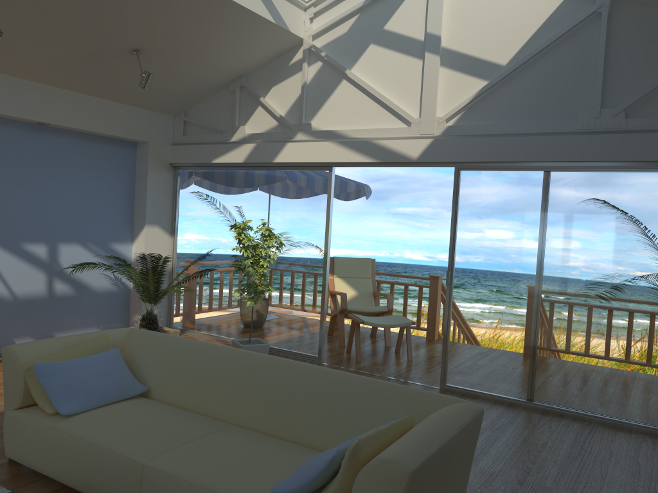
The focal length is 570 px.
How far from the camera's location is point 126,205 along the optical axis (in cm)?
649

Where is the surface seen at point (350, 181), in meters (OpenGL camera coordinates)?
(0.27, 0.81, -7.12)

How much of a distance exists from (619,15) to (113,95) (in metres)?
4.70

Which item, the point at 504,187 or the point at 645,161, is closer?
the point at 645,161

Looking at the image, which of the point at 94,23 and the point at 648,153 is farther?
the point at 94,23

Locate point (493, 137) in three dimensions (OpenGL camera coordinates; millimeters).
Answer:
(1361, 903, -4726)

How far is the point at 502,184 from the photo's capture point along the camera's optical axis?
4.76m

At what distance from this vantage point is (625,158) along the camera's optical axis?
13.8ft

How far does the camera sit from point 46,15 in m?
4.42

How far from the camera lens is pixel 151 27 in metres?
4.92

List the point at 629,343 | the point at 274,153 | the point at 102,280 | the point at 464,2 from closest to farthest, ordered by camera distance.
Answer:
1. the point at 629,343
2. the point at 464,2
3. the point at 274,153
4. the point at 102,280

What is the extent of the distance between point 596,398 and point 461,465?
8.21 ft

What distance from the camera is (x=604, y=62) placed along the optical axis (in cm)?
438

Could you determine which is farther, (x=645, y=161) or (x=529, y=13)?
(x=529, y=13)

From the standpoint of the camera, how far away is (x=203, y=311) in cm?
660

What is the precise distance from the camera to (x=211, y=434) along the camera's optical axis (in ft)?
9.30

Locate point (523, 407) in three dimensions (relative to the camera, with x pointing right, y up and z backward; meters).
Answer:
(1.59, -1.32, -4.66)

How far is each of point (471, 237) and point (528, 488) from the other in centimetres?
224

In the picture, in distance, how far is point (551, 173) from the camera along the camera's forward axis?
456cm

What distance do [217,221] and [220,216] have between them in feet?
0.25

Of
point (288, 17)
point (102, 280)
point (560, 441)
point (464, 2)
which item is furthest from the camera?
point (102, 280)

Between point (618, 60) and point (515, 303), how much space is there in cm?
204

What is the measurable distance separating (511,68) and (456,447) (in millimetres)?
3464
